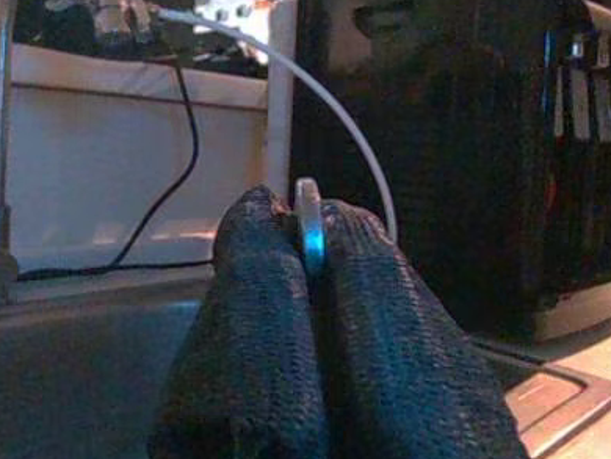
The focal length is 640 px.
From the camera's viewpoint, is the faucet located at 3,71 closer in than pixel 588,329?
a. No
b. Yes
b
From this vantage point, how far off is pixel 16,141?
a. 129.0 centimetres
b. 56.7 centimetres
c. 85.5 centimetres
b
What's the camera depth reading for pixel 44,116?
a. 58.4 centimetres
b. 20.2 centimetres
c. 34.3 centimetres
a
Pixel 549,199 is how far from the camera?
a. 32.7 centimetres
b. 55.1 centimetres
b
how far between the faucet located at 3,71 and pixel 44,116
a. 5.4 centimetres
b. 10.9 centimetres
c. 3.7 centimetres
d. 7.6 centimetres
d
What's the camera depth reading for pixel 351,36?
a. 135.6 centimetres
b. 92.8 centimetres
c. 63.5 centimetres
d. 198.2 centimetres
c
Give me the depth of pixel 63,246.
a. 61.9 centimetres
b. 30.4 centimetres
a
How far is pixel 361,254 from me, looking through this camera?
a. 11.9 centimetres
b. 8.1 centimetres
b
